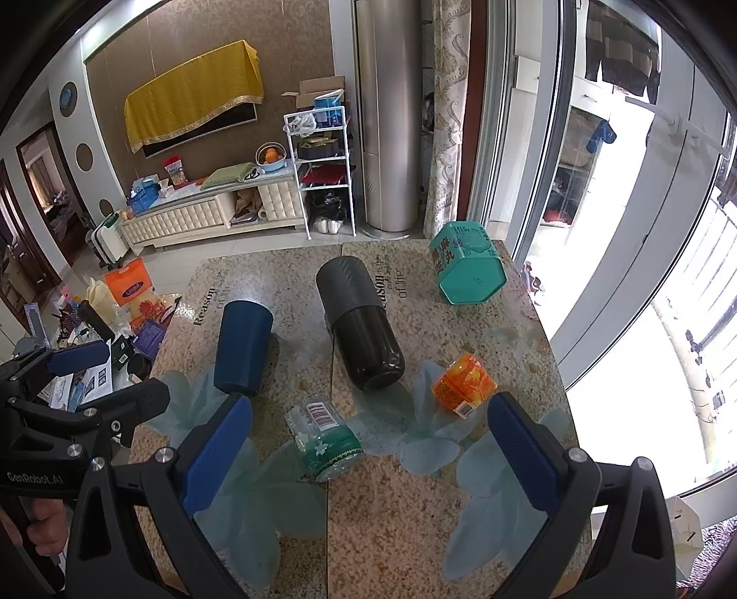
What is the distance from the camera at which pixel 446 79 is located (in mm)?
926

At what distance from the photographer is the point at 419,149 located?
142.3cm

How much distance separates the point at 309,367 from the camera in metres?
0.374

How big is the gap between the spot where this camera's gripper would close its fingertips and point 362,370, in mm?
182

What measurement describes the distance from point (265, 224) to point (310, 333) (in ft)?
5.507

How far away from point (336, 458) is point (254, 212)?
2023 mm

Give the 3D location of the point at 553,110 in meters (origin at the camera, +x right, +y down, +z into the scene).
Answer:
(0.591, -0.655, 0.592)

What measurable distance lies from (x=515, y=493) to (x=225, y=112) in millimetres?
2224

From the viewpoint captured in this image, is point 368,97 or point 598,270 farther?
point 368,97

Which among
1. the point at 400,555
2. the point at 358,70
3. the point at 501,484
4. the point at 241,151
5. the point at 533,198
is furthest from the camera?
the point at 241,151

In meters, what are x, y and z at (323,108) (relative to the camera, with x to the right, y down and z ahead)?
(-0.246, -1.059, 1.172)

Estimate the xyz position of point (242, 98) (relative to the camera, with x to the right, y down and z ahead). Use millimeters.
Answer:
(-808, -1351, 1265)

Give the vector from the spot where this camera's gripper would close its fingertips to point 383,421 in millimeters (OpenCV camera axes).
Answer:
(14, 94, 194)

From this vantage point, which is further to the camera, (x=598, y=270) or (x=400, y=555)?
(x=598, y=270)

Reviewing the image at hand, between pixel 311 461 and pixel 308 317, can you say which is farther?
pixel 308 317

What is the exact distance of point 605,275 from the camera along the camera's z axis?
1.700 feet

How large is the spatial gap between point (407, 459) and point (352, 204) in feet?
5.110

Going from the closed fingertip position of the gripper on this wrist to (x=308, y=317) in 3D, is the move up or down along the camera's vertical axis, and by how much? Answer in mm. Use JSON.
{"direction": "up", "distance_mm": 30}

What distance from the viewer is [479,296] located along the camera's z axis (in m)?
0.416

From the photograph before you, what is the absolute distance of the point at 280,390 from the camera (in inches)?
13.91

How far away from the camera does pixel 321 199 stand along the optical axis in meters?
1.734

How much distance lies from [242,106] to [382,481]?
2.062 m

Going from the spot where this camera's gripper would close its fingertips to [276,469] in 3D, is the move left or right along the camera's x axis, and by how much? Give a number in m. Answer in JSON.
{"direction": "left", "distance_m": 0.114}

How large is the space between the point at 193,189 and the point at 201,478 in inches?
88.14

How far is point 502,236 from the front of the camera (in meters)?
1.621

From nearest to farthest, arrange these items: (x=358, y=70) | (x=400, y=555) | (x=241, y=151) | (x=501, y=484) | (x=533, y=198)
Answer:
(x=400, y=555), (x=501, y=484), (x=533, y=198), (x=358, y=70), (x=241, y=151)

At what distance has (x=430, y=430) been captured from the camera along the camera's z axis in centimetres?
31.2
